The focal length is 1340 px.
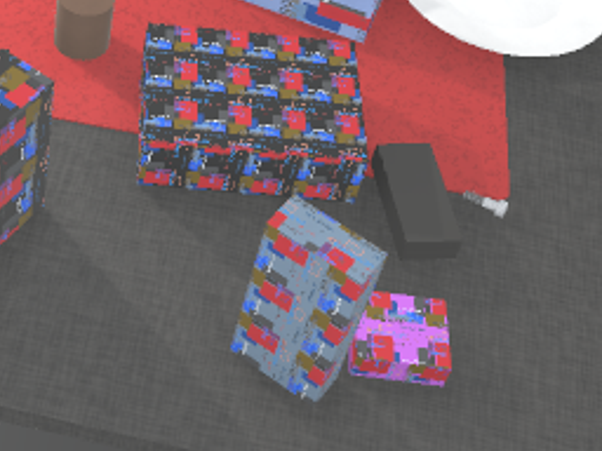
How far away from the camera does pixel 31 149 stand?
1123 millimetres

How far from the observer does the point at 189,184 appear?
1255mm

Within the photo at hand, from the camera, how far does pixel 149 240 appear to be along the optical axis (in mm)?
1216

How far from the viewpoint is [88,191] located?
4.056 feet

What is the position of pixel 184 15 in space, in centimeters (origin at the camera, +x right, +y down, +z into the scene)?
(-12.2, -22.2, 140.5)

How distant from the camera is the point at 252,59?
129.5cm

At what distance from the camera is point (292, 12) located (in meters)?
1.428

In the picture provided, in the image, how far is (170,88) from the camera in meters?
1.250

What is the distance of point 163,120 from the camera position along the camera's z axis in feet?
4.012

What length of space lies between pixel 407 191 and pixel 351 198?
2.08 inches

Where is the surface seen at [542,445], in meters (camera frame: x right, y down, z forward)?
(0.199, 0.182, 1.169)
